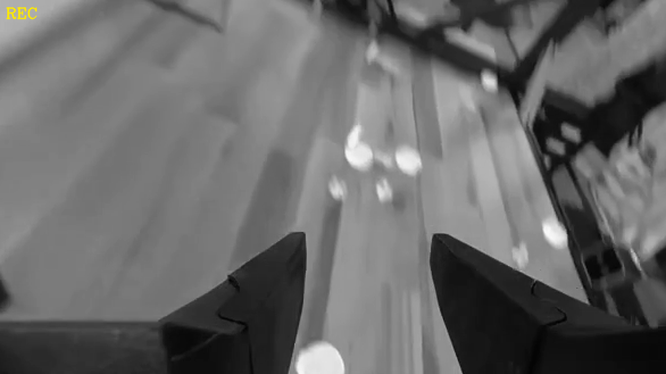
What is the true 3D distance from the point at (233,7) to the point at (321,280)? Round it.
About 44 cm.
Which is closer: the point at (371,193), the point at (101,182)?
The point at (101,182).
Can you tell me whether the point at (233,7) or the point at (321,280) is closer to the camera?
The point at (321,280).
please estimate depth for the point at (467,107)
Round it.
About 62 cm.
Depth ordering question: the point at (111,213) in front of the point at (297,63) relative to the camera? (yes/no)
Yes.
